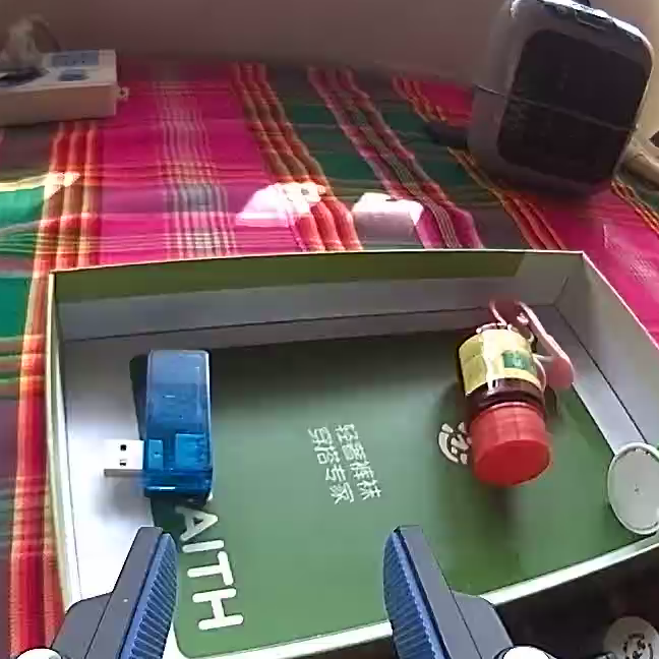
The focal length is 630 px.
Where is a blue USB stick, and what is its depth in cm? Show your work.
Location: (176, 419)
Opposite edges: (139, 428), (210, 425)
Size in pixels = sqrt((210 - 139)**2 + (428 - 425)**2) = 71 px
Actual size ~ 2.3 cm
Distance = focal length * actual size / size in pixels = 630 * 2.3 / 71 = 20.4 cm
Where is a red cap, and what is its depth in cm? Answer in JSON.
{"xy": [511, 447], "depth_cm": 19.5}
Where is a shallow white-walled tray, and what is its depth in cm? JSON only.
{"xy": [278, 266], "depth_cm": 23.5}
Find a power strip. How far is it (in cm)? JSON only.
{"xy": [53, 102], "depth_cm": 35.7}
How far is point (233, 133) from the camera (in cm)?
37.9
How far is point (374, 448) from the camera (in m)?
0.220
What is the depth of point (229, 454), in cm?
21.0
